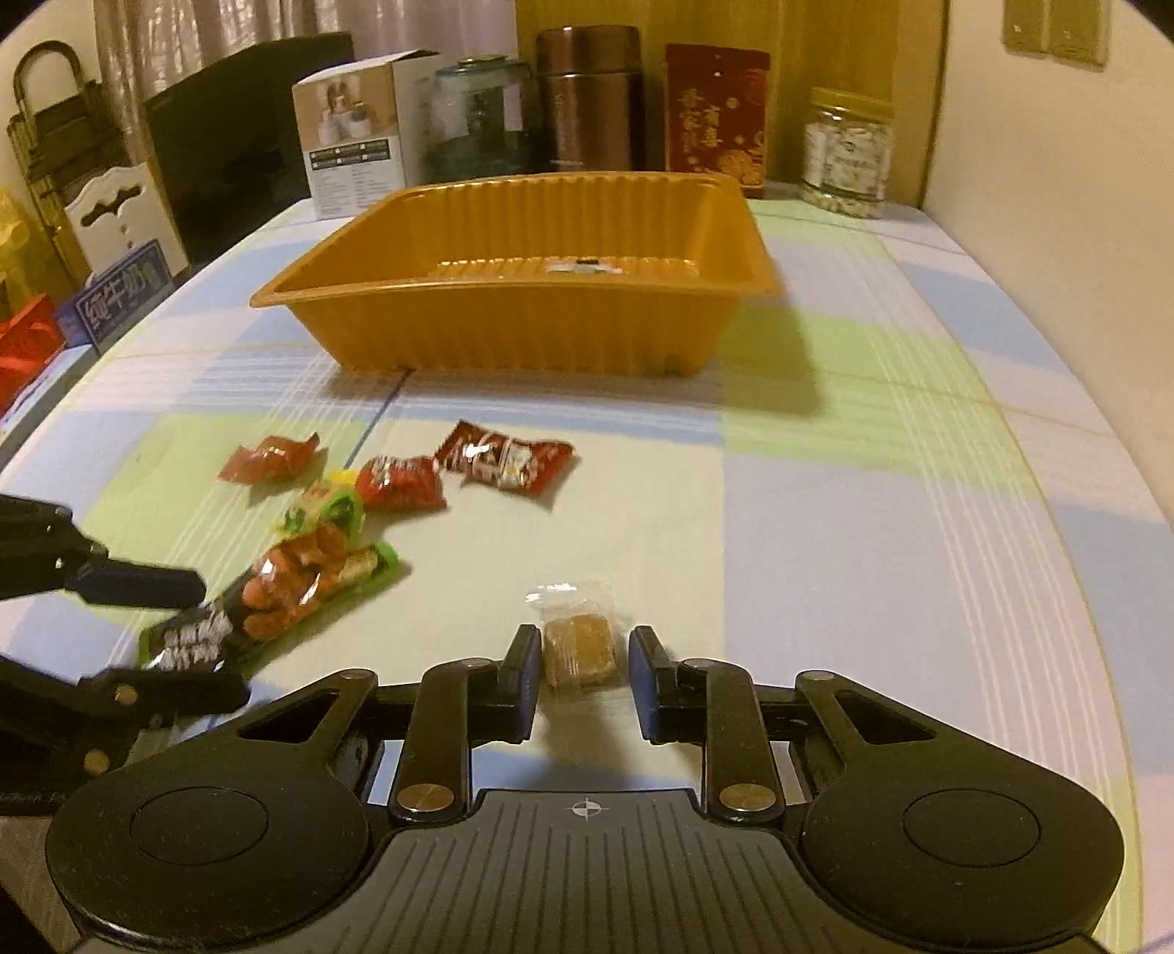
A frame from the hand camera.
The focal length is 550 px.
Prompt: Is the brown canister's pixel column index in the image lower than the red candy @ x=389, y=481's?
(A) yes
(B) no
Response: (B) no

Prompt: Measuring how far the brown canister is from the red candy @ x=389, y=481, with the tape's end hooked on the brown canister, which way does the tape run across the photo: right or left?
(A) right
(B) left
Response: (B) left

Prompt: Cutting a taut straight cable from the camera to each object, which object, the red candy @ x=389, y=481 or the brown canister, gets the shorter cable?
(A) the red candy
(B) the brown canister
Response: (A) the red candy

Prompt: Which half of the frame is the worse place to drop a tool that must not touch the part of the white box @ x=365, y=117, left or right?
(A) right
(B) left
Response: (B) left

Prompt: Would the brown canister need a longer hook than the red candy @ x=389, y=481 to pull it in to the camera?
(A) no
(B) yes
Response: (B) yes

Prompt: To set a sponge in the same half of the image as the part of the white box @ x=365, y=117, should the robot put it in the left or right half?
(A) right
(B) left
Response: (B) left

